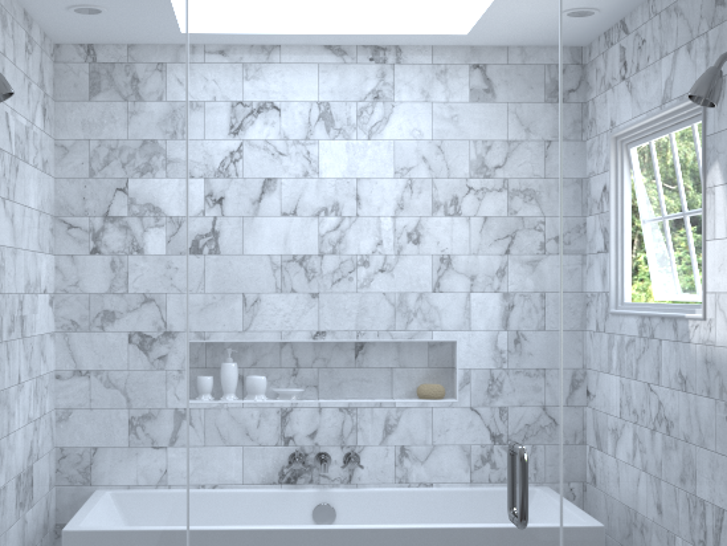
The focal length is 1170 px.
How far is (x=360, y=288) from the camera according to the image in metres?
6.93

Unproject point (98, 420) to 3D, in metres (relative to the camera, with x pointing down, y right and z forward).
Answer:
(0.84, -1.51, 6.63)

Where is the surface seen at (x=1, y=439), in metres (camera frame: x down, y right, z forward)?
(0.84, -1.83, 5.83)

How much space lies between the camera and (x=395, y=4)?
7.72m

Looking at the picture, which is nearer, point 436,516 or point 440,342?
point 436,516

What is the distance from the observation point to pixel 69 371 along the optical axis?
6.78 m

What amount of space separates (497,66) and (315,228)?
5.63 ft

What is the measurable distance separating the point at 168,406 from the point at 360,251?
147 cm

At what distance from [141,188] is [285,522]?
2.32 m

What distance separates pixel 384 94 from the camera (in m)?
7.59

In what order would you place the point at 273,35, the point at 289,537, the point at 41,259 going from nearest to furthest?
1. the point at 289,537
2. the point at 41,259
3. the point at 273,35

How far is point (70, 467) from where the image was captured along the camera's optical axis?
6.56 metres

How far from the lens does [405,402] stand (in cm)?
664

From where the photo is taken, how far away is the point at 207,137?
7412 millimetres

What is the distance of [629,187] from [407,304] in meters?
1.53

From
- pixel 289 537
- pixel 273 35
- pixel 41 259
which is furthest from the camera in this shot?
pixel 273 35

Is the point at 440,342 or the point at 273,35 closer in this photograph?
the point at 440,342

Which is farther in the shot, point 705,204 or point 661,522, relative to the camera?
point 705,204

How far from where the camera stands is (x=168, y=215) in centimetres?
717

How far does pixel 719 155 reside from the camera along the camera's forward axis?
21.1 ft

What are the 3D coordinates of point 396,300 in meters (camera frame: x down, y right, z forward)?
(0.16, 0.19, 6.92)

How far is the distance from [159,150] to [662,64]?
3109mm

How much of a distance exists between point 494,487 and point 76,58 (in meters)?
3.88
